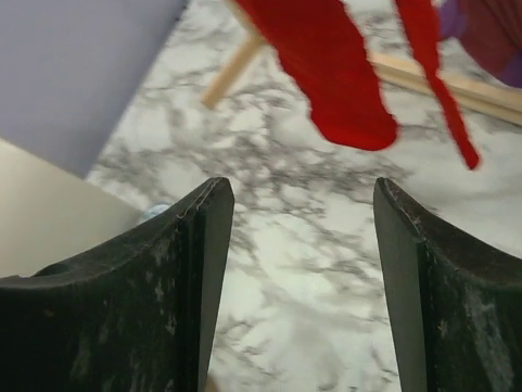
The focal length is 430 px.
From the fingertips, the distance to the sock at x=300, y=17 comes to 0.117m.
